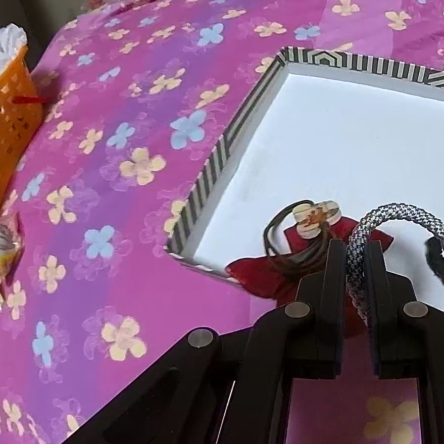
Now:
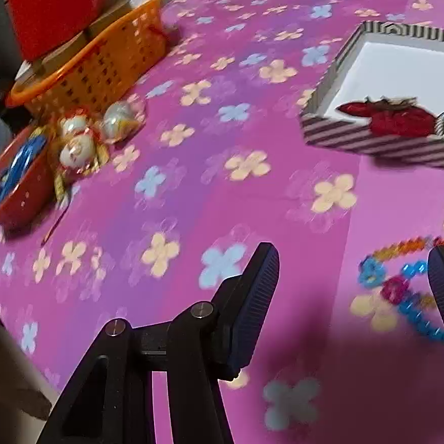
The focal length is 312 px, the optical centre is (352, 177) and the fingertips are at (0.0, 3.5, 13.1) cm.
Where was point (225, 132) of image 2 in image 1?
[94, 278]
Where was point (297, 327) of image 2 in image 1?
out of view
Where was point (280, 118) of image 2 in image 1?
[147, 257]
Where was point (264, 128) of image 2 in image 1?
[131, 276]
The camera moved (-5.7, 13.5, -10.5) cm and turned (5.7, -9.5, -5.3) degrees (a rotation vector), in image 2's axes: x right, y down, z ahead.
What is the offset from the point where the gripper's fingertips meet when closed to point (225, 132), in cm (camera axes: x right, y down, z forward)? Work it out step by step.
Match in image 1: (94, 278)
Lens distortion: too large to triangulate
Depth ≈ 31.4 cm
Right of the camera ≈ -13.6 cm
Down from the camera ≈ -4.8 cm
Offset = (right, down, depth) − fingertips = (-13.6, -4.8, 31.4) − (0.0, 3.5, 13.1) = (-13.6, -8.3, 18.3) cm
Between the fingers? no
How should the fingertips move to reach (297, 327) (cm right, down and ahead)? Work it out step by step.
Match in image 1: out of view, so can't triangulate
Depth ≈ 18.5 cm
Right of the camera ≈ -3.6 cm
Down from the camera ≈ 9.8 cm
Offset = (right, down, depth) − fingertips = (-3.6, 9.8, 18.5) − (0.0, 3.5, 13.1) = (-3.6, 6.3, 5.4) cm
Between the fingers? no
